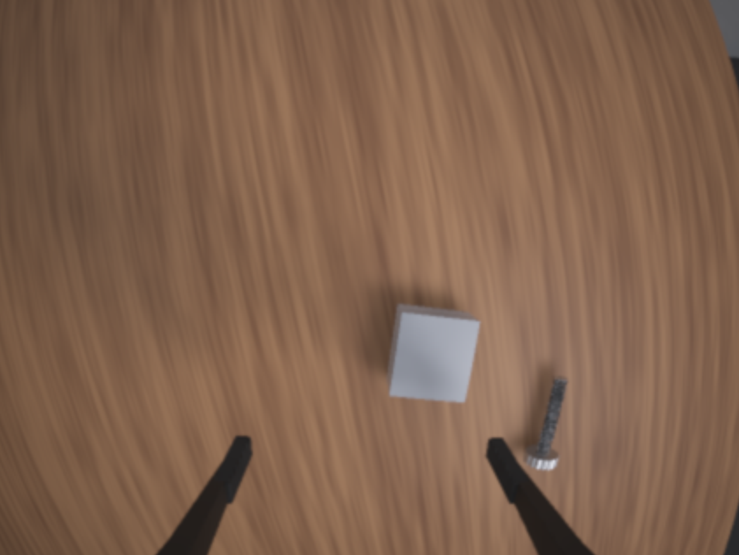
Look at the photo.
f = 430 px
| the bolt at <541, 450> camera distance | 0.20 m |
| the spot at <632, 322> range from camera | 0.21 m |
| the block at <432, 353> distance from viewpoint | 0.19 m |
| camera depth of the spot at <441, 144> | 0.20 m |
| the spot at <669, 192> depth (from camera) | 0.20 m |
